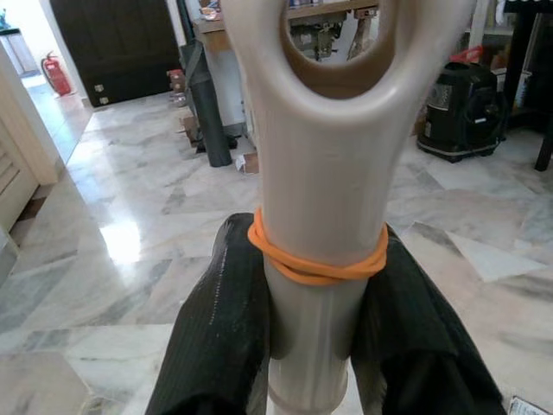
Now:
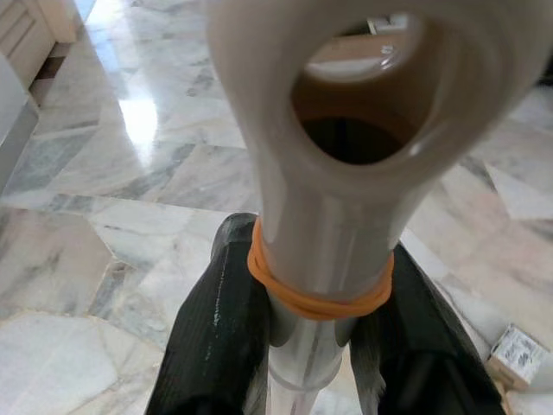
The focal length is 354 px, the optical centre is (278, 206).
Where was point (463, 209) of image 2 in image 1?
[437, 279]
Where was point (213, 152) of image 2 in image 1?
[190, 264]
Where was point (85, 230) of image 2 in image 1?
[60, 367]
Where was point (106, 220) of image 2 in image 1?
[83, 352]
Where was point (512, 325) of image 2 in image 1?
[515, 397]
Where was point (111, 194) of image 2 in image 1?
[89, 322]
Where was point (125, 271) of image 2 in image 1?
[103, 407]
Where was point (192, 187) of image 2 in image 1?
[171, 301]
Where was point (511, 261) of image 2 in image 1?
[495, 324]
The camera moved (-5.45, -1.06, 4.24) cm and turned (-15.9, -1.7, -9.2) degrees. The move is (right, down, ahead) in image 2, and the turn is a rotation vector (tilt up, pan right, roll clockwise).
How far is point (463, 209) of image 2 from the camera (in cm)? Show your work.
Same point in image 1: (437, 279)
Lens distortion: small
With the camera's turn undone = (437, 279) rotated by (15.9, 1.7, 9.2) degrees = (439, 205)
Parallax in x = 439 − 463 = -24 px
Pixels from centre = 439 − 278 = 161 px
Depth = (focal length × move right − pixels from centre × move ahead) / parallax = (354 × (-5.45) − 161 × 4.24) / (-24) = (-1929.3 − 682.64) / (-24) = -2611.94 / (-24) = 108.8 cm
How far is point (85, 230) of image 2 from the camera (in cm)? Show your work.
Same point in image 1: (60, 367)
Lens distortion: small
With the camera's turn undone = (60, 367) rotated by (15.9, 1.7, 9.2) degrees = (75, 226)
Parallax in x = 75 − 85 = -10 px
Pixels from centre = 75 − 278 = -203 px
Depth = (focal length × move right − pixels from centre × move ahead) / parallax = (354 × (-5.45) − (-203) × 4.24) / (-10) = (-1929.3 − (-860.72)) / (-10) = -1068.58 / (-10) = 106.9 cm
